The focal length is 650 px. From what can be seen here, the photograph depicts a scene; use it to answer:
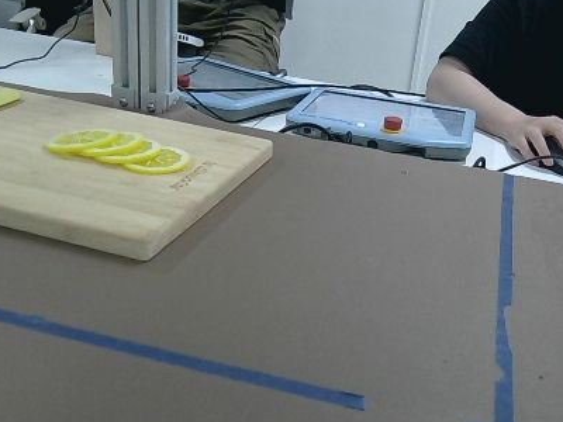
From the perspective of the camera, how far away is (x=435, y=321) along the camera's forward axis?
404mm

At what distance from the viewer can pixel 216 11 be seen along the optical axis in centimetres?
168.5

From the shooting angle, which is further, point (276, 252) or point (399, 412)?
point (276, 252)

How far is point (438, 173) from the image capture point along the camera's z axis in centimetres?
64.3

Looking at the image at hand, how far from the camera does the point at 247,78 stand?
4.046 ft

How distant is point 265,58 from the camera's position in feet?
5.39

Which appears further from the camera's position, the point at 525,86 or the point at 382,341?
the point at 525,86

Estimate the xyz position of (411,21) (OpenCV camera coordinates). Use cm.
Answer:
(49.6, -72.2, 246.6)

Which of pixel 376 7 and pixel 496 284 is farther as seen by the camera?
pixel 376 7

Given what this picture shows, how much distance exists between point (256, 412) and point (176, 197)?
224 mm

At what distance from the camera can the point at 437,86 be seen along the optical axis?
125.9 cm

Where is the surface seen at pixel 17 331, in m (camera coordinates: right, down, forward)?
(-0.144, 0.066, 0.371)

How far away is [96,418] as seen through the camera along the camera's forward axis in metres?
0.31

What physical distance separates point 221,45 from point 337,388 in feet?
4.63

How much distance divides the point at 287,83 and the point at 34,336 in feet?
2.95

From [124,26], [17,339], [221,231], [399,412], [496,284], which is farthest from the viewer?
[124,26]

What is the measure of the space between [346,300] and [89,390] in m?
0.17

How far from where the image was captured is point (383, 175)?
631 mm

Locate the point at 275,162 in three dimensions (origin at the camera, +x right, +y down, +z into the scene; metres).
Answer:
(-0.006, -0.047, 0.635)

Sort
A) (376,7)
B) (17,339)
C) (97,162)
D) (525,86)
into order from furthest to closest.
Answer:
(376,7), (525,86), (97,162), (17,339)

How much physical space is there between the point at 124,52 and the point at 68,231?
0.31 m

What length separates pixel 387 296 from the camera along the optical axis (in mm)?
429

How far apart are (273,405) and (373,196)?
28.9 centimetres
